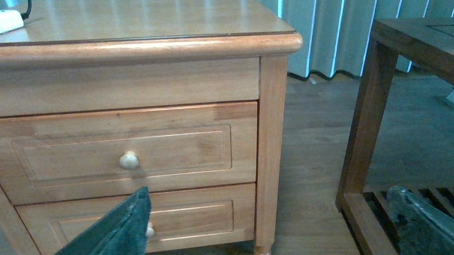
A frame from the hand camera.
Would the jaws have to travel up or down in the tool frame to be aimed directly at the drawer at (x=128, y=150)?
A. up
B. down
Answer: B.
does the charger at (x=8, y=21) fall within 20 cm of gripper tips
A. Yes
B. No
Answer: B.
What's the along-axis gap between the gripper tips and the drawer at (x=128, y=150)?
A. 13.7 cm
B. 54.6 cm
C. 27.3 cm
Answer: C.
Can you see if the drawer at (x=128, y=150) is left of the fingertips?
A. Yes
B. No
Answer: A.
